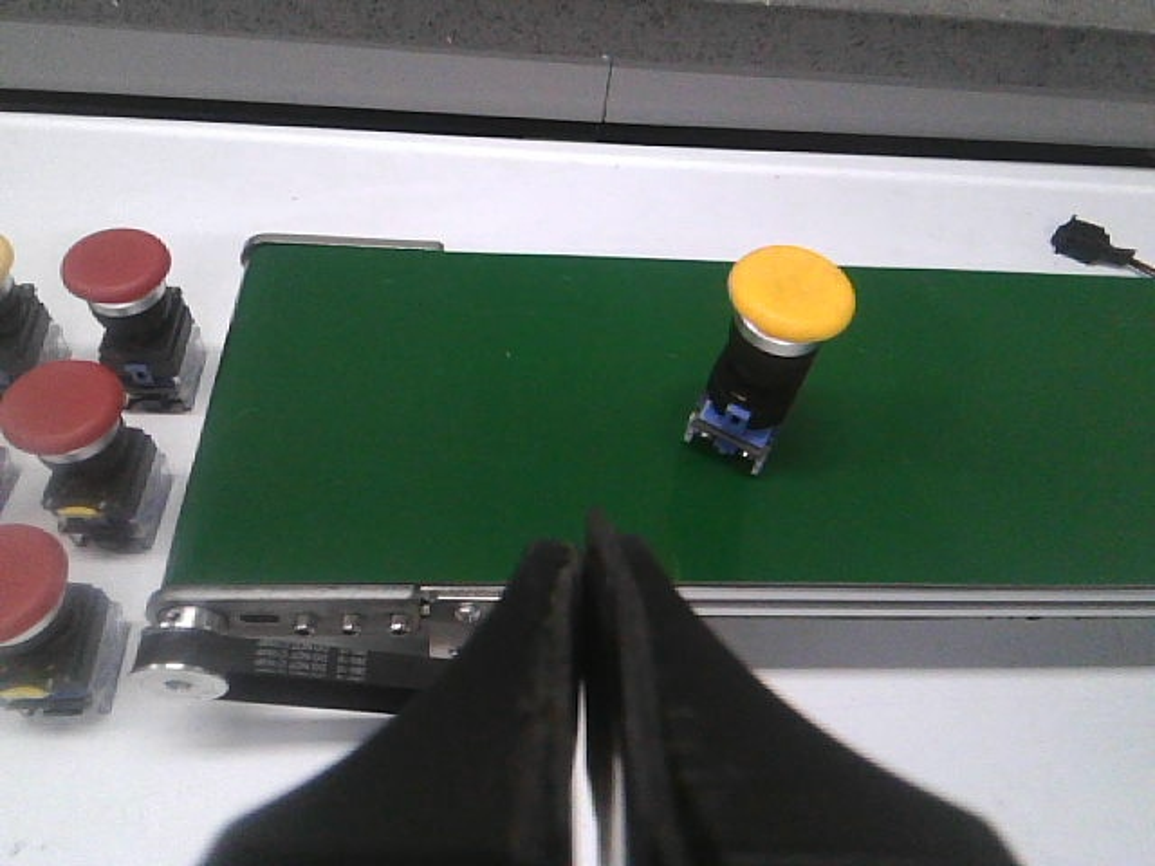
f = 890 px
**Question:** An arm moving in from the image's left side grabs the first object it reaches horizontally. Which is it, the yellow button seen at <791, 293> or the red button seen at <114, 266>?
**Answer:** the red button

**Question:** To slide the yellow button seen at <791, 293> toward the red button seen at <114, 266>, which way do I push it, right or left, from the camera's view?
**Answer:** left

